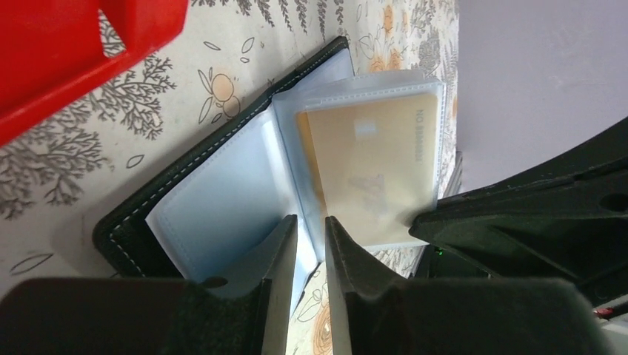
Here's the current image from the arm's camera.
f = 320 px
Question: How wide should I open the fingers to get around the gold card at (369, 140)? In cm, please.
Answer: 5.5 cm

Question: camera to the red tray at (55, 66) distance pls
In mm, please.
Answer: Around 44 mm.

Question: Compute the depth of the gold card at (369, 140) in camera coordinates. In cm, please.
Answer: 13.2 cm.

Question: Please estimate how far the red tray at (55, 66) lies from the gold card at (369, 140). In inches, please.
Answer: Best guess: 4.2 in.

